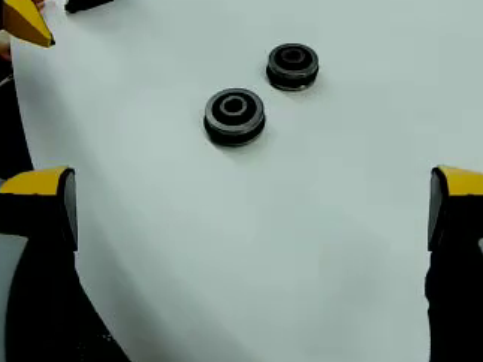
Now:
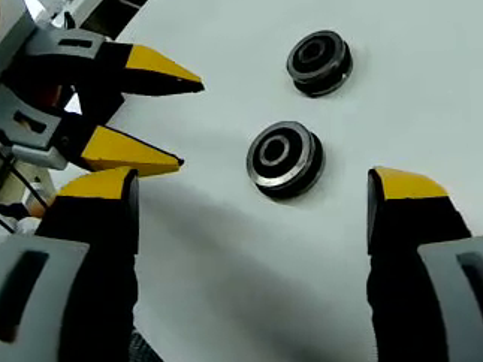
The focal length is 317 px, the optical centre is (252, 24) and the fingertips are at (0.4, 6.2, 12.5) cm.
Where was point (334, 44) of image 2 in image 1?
[311, 60]
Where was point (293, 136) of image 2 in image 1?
[251, 104]
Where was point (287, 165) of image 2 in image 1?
[237, 121]
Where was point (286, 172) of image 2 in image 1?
[233, 125]
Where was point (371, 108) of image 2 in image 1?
[317, 119]
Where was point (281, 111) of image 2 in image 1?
[246, 83]
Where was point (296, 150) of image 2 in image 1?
[249, 115]
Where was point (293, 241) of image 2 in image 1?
[212, 176]
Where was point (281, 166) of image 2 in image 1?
[232, 119]
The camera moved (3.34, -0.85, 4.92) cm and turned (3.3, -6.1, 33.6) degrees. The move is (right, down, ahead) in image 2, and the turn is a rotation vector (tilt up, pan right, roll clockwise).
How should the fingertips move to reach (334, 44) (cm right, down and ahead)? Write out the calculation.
Match in image 1: (311, 60)
Lens distortion: small
With the camera's turn undone = (311, 60) rotated by (-3.3, 6.1, -33.6) degrees = (361, 29)
Disparity in x = 361 - 334 = 27 px
Pixels from centre = 361 - 252 = 109 px
Depth = (focal length * move right - pixels from centre * move ahead) / disparity = (317 * 3.34 - 109 * 4.92) / 27 = (1058.78 - 536.28) / 27 = 522.5 / 27 = 19.4 cm
Right of the camera = (x - centre x) * depth / focal length = (334 - 252) * 19.4 / 317 = 5.0 cm
Down from the camera = (y - centre y) * depth / focal length = (44 - 24) * 19.4 / 317 = 1.2 cm
From the fingertips = (right, down, depth) - fingertips = (5.0, 1.2, 19.4) - (0.4, 6.2, 12.5) = (4.6, -5.0, 6.9) cm
Is that point where the fingertips would close? no
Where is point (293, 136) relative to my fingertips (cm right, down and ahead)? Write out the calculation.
Match in image 1: (251, 104)
Lens distortion: small
With the camera's turn undone = (251, 104) rotated by (-3.3, 6.1, -33.6) degrees = (334, 101)
Disparity in x = 334 - 293 = 41 px
Pixels from centre = 334 - 252 = 82 px
Depth = (focal length * move right - pixels from centre * move ahead) / disparity = (317 * 3.34 - 82 * 4.92) / 41 = (1058.78 - 403.44) / 41 = 655.34 / 41 = 16.0 cm
Right of the camera ~ 2.2 cm
Down from the camera ~ 6.0 cm
From the fingertips = (right, down, depth) - fingertips = (2.2, 6.0, 16.0) - (0.4, 6.2, 12.5) = (1.8, -0.2, 3.5) cm
Is that point where the fingertips would close? no
